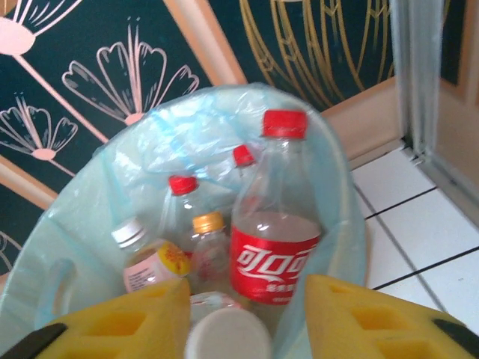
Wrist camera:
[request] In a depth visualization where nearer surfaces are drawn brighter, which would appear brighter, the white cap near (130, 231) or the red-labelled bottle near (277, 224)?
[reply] The red-labelled bottle
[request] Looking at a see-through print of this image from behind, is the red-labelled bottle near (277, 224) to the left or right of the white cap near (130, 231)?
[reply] Left
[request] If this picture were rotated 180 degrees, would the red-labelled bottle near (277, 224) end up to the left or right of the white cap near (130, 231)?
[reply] Left
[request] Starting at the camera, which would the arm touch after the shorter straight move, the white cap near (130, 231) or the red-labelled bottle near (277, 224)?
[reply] The red-labelled bottle
